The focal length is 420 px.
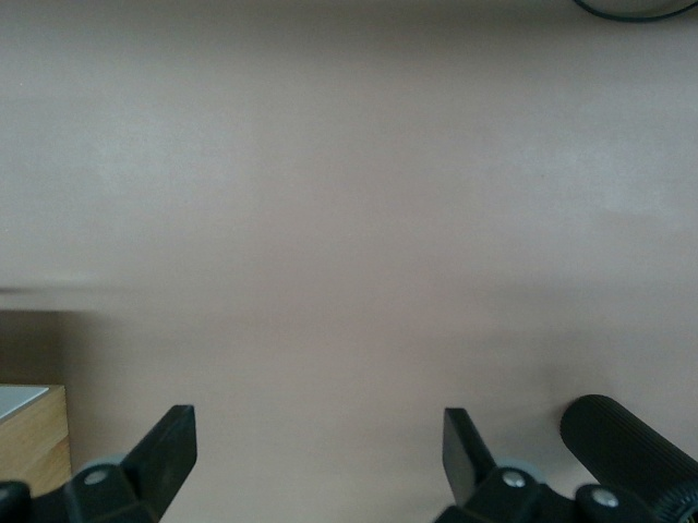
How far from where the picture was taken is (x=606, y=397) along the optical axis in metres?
0.594

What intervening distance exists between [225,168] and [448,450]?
489 mm

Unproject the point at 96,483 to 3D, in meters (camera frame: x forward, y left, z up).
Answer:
(0.102, 0.063, -0.054)

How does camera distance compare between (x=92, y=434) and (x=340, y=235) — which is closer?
(x=340, y=235)

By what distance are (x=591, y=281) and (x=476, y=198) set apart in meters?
0.198

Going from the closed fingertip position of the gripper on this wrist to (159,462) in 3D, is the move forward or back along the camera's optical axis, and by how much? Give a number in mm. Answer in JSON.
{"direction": "back", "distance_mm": 42}

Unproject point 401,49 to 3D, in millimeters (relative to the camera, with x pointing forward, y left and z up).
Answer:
(527, -63, 269)

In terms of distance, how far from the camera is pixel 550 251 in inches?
22.23

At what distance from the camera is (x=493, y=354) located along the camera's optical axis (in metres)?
0.585

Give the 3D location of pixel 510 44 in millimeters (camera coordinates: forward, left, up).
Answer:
(527, -201, 276)

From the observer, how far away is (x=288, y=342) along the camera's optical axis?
57.9 centimetres

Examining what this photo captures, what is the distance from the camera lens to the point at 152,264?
0.563 metres

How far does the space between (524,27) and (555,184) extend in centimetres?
20.1

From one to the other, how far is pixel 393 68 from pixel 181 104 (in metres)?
0.273

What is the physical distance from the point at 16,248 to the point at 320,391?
451 mm

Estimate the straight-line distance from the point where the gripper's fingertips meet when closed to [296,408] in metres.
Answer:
0.458

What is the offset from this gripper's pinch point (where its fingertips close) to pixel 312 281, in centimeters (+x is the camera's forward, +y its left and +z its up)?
(40.4, 4.2, 3.5)

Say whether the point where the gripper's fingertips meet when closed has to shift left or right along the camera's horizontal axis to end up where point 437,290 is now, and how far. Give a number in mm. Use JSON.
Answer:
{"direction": "right", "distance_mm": 127}

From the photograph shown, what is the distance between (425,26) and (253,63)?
0.221m

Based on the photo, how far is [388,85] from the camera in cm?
53.3

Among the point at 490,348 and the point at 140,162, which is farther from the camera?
the point at 490,348

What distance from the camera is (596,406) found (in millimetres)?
569

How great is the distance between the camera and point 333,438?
600 mm

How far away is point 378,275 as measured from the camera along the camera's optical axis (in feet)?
1.862
